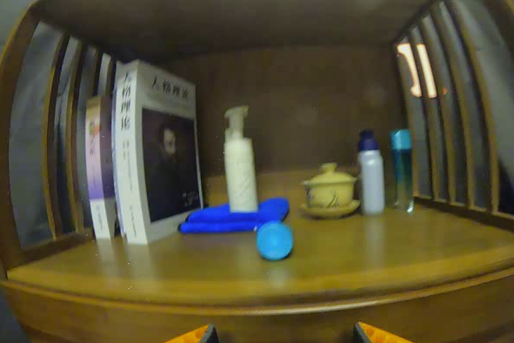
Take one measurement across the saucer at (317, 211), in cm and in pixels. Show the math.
True size ≈ 7.6 cm
Edge pixels: (304, 212), (357, 207)
Size in the image = √((357 - 304)² + (212 - 207)²) = 53 px
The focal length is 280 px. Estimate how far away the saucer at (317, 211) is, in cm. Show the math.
Distance from the camera = focal length · true size / size in the image = 280 · 7.6 / 53 = 40.2 cm
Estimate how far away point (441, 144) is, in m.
0.366
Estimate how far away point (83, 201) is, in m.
0.340
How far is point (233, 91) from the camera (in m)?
0.481
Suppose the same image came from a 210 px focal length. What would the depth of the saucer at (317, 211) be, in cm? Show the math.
Distance from the camera = focal length · true size / size in the image = 210 · 7.6 / 53 = 30.1 cm
